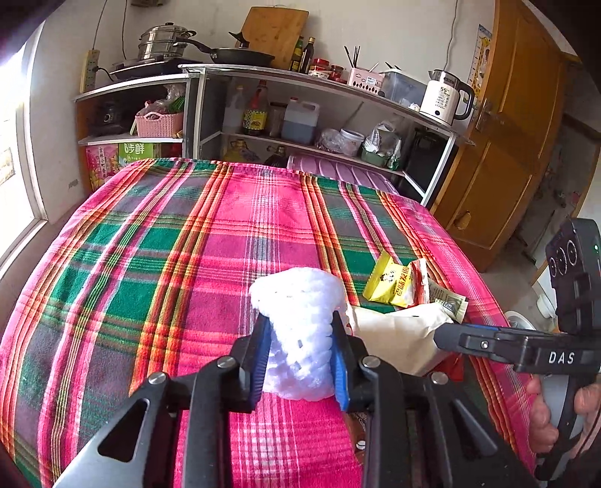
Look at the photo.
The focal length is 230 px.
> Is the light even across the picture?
No, the window at the left edge is very bright and washed out, while the space under the shelves is darker.
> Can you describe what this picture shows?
A black two-jawed gripper holds a soft white item over a table with a colourful plaid cloth and some snack packets, with kitchen shelves and an open wooden door behind, and a hand holding a second device marked DAS on the right.
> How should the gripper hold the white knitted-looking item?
Close the jaws gently around it, since it looks soft and could be squashed or snagged.
> how far is it the spot at <153, 265> to the point at <398, 334>
(in mm) Number only.
202
> Looking at this photo, what's the depth of the yellow snack packet at <389, 283>? (in mm) Number only.
196
